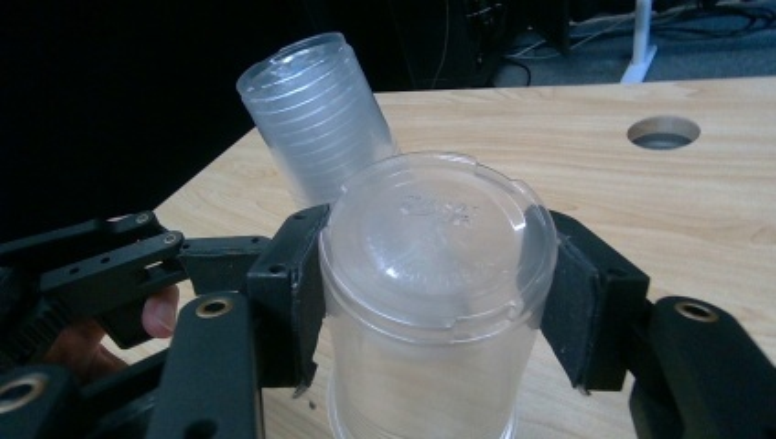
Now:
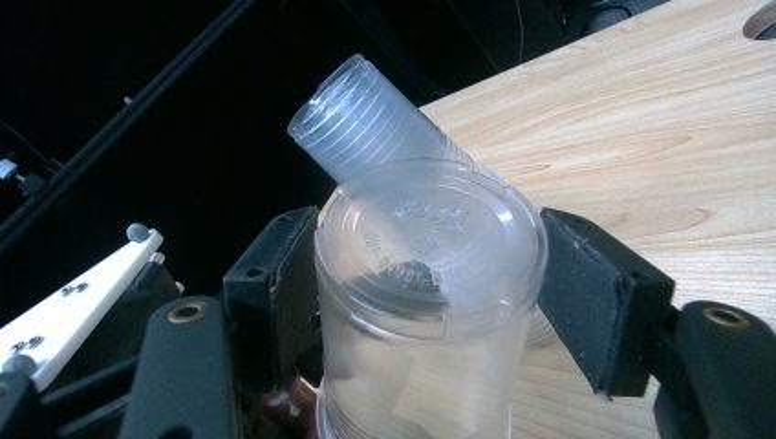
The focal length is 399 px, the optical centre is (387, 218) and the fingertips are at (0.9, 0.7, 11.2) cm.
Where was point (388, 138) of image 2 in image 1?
[351, 133]
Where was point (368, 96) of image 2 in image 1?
[343, 84]
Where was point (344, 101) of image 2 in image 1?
[318, 81]
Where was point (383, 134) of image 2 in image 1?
[347, 128]
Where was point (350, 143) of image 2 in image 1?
[310, 126]
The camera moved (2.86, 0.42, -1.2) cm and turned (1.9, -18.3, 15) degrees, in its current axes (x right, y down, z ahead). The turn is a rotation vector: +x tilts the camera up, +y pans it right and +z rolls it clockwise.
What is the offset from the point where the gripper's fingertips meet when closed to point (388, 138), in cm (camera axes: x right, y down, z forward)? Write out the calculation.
Same point in image 1: (351, 133)
Lens distortion: small
Corrected for the turn = (351, 133) rotated by (-1.9, 18.3, -15) degrees = (459, 141)
Disparity in x = 459 - 388 = 71 px
Pixels from centre = 459 - 387 = 72 px
Depth = (focal length * move right - pixels from centre * move ahead) / disparity = (399 * 2.86 - 72 * (-1.2)) / 71 = (1141.14 - (-86.4)) / 71 = 1227.54 / 71 = 17.3 cm
Right of the camera = (x - centre x) * depth / focal length = (388 - 387) * 17.3 / 399 = 0.0 cm
Down from the camera = (y - centre y) * depth / focal length = (138 - 218) * 17.3 / 399 = -3.5 cm
From the fingertips = (right, down, depth) - fingertips = (0.0, -3.5, 17.3) - (0.9, 0.7, 11.2) = (-0.9, -4.2, 6.1) cm
Is that point where the fingertips would close? no
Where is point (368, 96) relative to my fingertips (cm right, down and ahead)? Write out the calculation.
Same point in image 1: (343, 84)
Lens distortion: small
Corrected for the turn = (343, 84) rotated by (-1.9, 18.3, -15) degrees = (438, 97)
Disparity in x = 438 - 368 = 70 px
Pixels from centre = 438 - 387 = 51 px
Depth = (focal length * move right - pixels from centre * move ahead) / disparity = (399 * 2.86 - 51 * (-1.2)) / 70 = (1141.14 - (-61.2)) / 70 = 1202.34 / 70 = 17.2 cm
Right of the camera = (x - centre x) * depth / focal length = (368 - 387) * 17.2 / 399 = -0.8 cm
Down from the camera = (y - centre y) * depth / focal length = (96 - 218) * 17.2 / 399 = -5.3 cm
From the fingertips = (right, down, depth) - fingertips = (-0.8, -5.3, 17.2) - (0.9, 0.7, 11.2) = (-1.7, -6.0, 6.0) cm
Is that point where the fingertips would close? no
